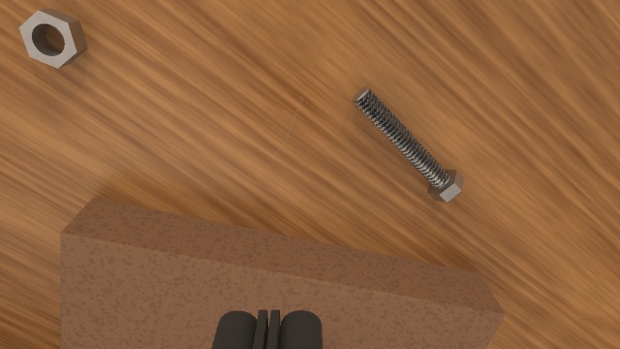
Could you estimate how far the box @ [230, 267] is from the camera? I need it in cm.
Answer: 15.6 cm from the camera.
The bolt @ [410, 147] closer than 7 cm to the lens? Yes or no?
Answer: no
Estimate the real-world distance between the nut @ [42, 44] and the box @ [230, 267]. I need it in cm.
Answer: 10.0 cm
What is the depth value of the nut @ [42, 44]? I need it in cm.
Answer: Somewhere near 14.3 cm.
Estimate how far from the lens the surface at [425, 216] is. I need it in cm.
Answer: 18.1 cm, roughly.
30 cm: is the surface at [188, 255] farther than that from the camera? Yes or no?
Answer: no
